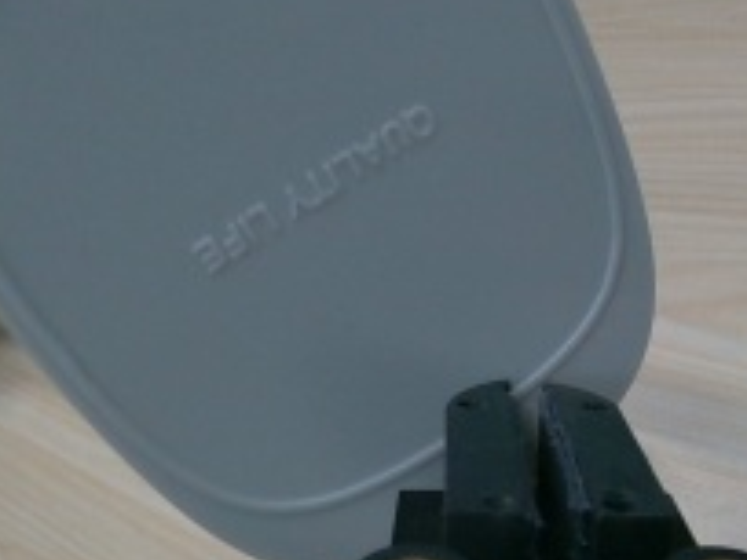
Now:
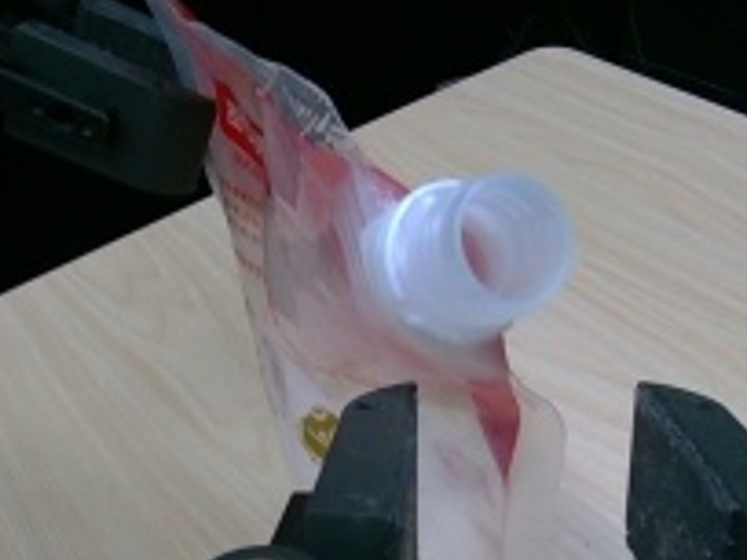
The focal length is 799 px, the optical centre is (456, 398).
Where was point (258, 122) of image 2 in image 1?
moved
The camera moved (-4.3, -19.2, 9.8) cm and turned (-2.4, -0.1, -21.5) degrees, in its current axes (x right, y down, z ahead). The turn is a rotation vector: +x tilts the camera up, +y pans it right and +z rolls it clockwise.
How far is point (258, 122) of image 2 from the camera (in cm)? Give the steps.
In image 1: it moved, so can't triangulate
Depth ≈ 15.9 cm
